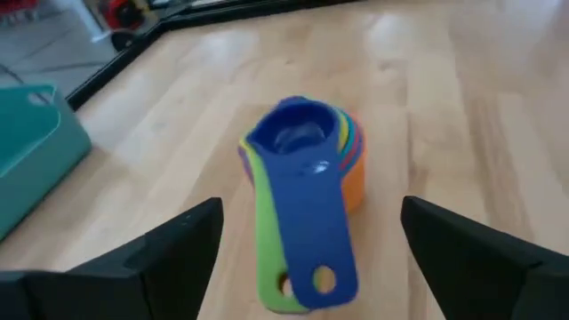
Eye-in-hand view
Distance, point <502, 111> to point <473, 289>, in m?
0.227
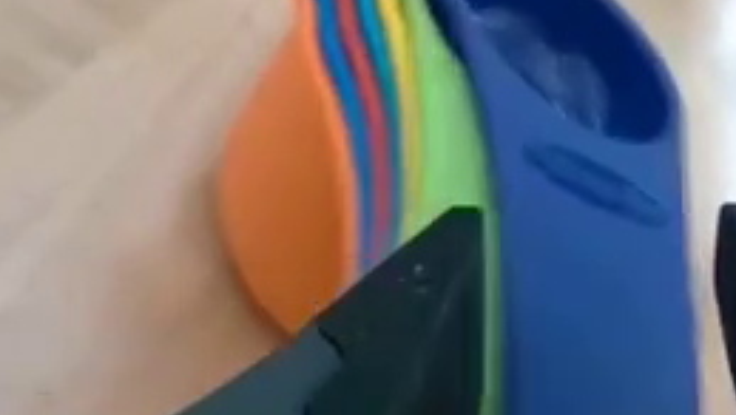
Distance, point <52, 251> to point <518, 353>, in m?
0.093
